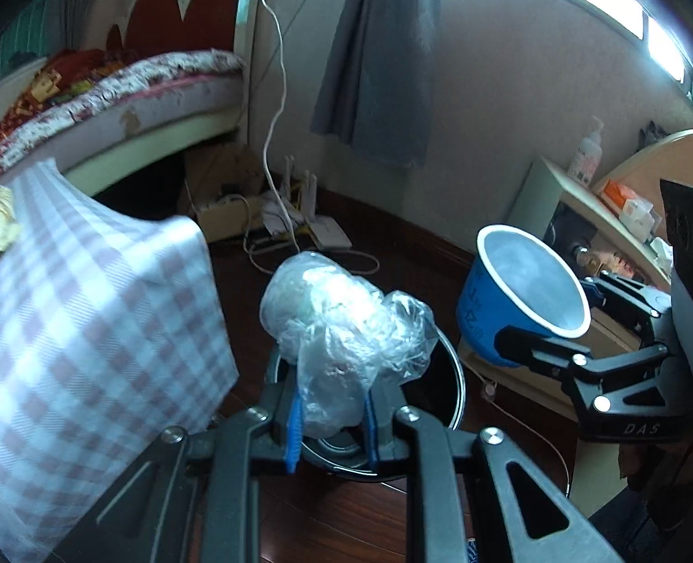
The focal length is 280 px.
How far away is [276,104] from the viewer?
794 mm

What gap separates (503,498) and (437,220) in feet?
2.772

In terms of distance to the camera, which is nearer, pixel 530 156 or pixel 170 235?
pixel 170 235

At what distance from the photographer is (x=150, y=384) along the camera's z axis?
14.7 centimetres

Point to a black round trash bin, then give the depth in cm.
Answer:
(449, 390), 32.7 cm

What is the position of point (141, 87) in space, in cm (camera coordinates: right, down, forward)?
(-51.0, -50.7, 43.6)

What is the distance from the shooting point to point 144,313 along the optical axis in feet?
0.419

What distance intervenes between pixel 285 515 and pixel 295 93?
1.082 m

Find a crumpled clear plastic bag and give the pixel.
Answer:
(340, 325)

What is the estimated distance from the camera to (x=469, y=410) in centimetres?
53.5

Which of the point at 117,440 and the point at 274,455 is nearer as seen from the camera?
the point at 274,455

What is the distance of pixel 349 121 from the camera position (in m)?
0.593

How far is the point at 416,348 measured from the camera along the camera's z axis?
0.401ft

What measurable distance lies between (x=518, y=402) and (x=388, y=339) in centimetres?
67.0

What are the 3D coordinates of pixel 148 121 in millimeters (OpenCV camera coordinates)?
(-503, -425, 501)

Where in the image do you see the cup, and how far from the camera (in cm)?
(523, 290), 17.1 cm

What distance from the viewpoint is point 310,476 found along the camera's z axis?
15.71 inches

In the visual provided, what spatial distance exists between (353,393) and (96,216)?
218 millimetres

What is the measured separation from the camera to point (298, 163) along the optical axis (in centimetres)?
91.0

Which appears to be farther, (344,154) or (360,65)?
(344,154)
